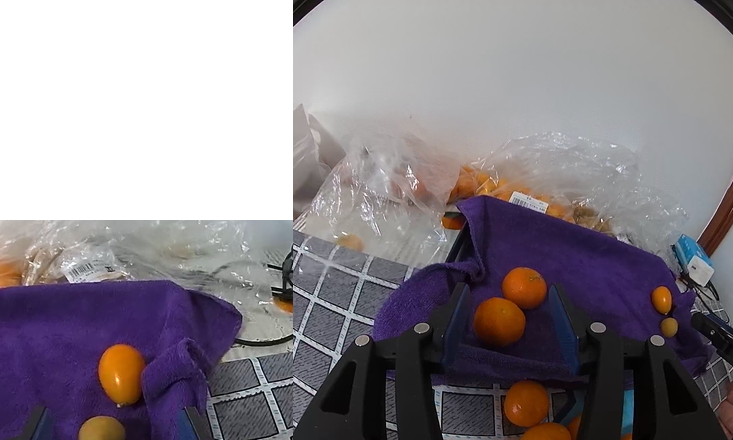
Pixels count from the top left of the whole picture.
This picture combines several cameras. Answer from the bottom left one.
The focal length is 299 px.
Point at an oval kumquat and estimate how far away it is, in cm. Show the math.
Position in the image: (120, 373)
Edges: (115, 403), (125, 344)
Apparent span = √((125 - 115)² + (403 - 344)²) = 60 px
Actual span ≈ 3.9 cm
Depth = focal length × actual span / apparent span = 299 × 3.9 / 60 = 19.4 cm
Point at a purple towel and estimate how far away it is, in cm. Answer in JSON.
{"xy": [12, 337], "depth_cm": 26.5}
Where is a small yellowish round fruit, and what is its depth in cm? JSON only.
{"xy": [102, 439], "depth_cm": 15.3}
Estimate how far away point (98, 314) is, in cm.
25.7
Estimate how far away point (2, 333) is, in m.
0.272
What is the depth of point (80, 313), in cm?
26.1
